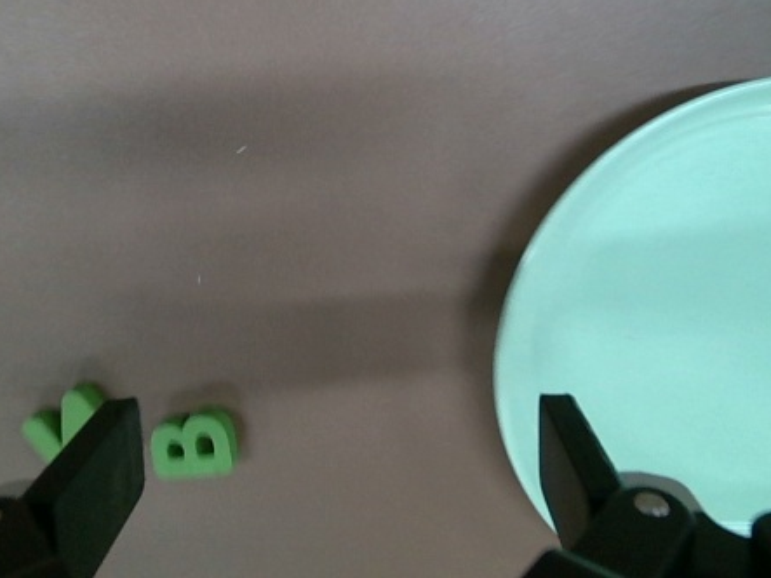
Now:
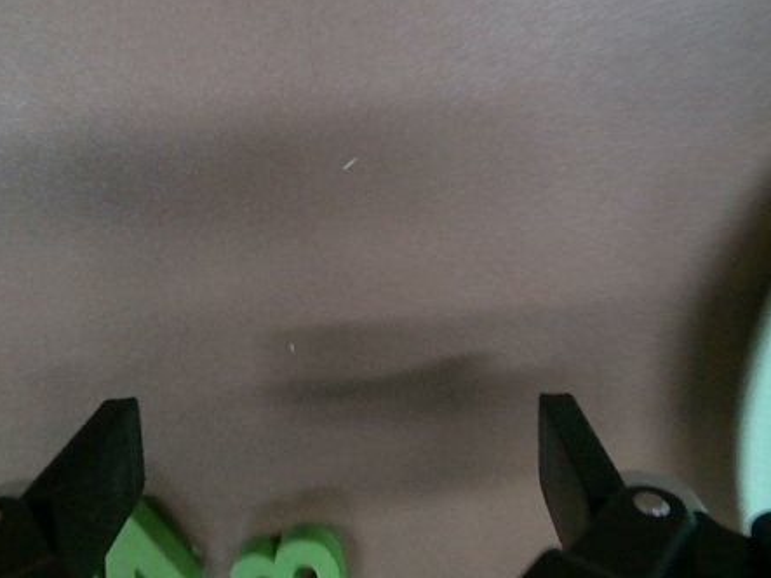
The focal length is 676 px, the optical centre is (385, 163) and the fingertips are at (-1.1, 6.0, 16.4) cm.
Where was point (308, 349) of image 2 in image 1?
[210, 281]
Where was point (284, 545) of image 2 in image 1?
[190, 419]
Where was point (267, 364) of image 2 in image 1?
[181, 291]
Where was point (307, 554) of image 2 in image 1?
[207, 426]
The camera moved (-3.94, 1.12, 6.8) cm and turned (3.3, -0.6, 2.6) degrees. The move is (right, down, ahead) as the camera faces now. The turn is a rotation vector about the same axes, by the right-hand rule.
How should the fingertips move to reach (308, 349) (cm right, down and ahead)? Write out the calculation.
Same point in image 1: (210, 281)
Lens distortion: small
Without the rotation = (210, 281) rotated by (-3.3, 0.6, -2.6) degrees = (222, 329)
Parallax in x = 222 - 308 = -86 px
Pixels from centre = 222 - 385 = -163 px
Depth = (focal length × move right - pixels from centre × move ahead) / parallax = (676 × (-3.94) - (-163) × 6.8) / (-86) = (-2663.44 - (-1108.4)) / (-86) = -1555.04 / (-86) = 18.1 cm
Right of the camera = (x - centre x) × depth / focal length = (308 - 385) × 18.1 / 676 = -2.1 cm
Down from the camera = (y - centre y) × depth / focal length = (349 - 163) × 18.1 / 676 = 5.0 cm
From the fingertips = (right, down, depth) - fingertips = (-2.1, 5.0, 18.1) - (-1.1, 6.0, 16.4) = (-1.0, -1.0, 1.7) cm
Between the fingers? no
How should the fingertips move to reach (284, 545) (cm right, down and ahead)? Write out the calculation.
Same point in image 1: (190, 419)
Lens distortion: small
Without the rotation = (190, 419) rotated by (-3.3, 0.6, -2.6) degrees = (206, 472)
Parallax in x = 206 - 284 = -78 px
Pixels from centre = 206 - 385 = -179 px
Depth = (focal length × move right - pixels from centre × move ahead) / parallax = (676 × (-3.94) - (-179) × 6.8) / (-78) = (-2663.44 - (-1217.2)) / (-78) = -1446.24 / (-78) = 18.5 cm
Right of the camera ≈ -2.8 cm
Down from the camera ≈ 10.6 cm
From the fingertips = (right, down, depth) - fingertips = (-2.8, 10.6, 18.5) - (-1.1, 6.0, 16.4) = (-1.7, 4.6, 2.1) cm
Between the fingers? no
